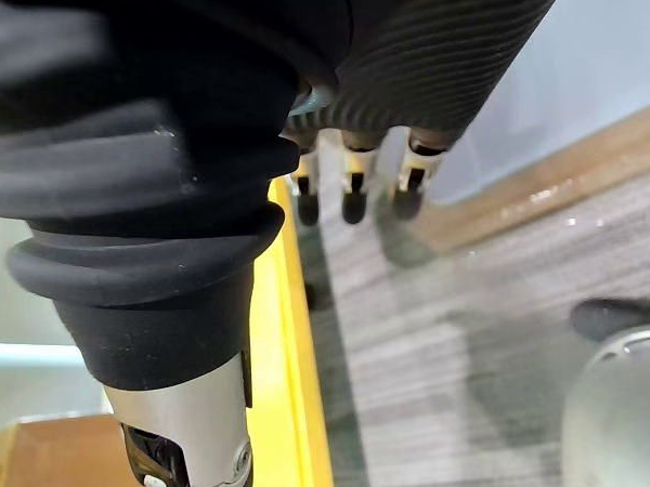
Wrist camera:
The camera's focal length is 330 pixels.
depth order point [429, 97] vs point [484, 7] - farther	Point [429, 97]
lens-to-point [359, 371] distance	66.4 cm
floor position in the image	[458, 306]
